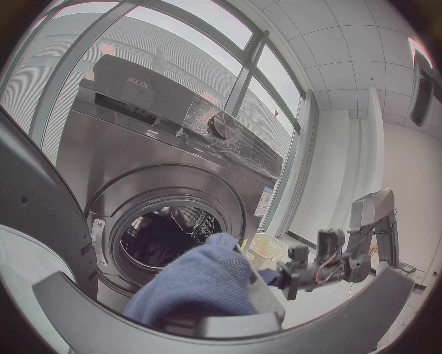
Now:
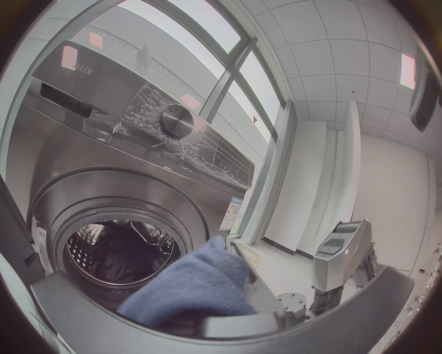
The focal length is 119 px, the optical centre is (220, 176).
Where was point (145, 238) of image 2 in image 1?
[182, 228]
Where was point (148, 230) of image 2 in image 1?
[185, 220]
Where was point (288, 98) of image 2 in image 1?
[307, 88]
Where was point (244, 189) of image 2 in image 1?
[275, 180]
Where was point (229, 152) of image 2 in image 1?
[262, 148]
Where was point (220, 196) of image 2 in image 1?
[255, 185]
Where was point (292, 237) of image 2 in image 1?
[317, 231]
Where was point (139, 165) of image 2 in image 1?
[196, 161]
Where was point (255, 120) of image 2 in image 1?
[276, 114]
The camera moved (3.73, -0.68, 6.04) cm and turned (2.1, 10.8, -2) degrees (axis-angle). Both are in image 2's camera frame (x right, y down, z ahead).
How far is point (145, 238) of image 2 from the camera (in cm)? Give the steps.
Match in image 1: (182, 228)
Lens distortion: too large to triangulate
Estimated depth ≈ 46.0 cm
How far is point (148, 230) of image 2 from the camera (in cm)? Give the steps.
Match in image 1: (185, 220)
Lens distortion: too large to triangulate
Estimated depth ≈ 47.5 cm
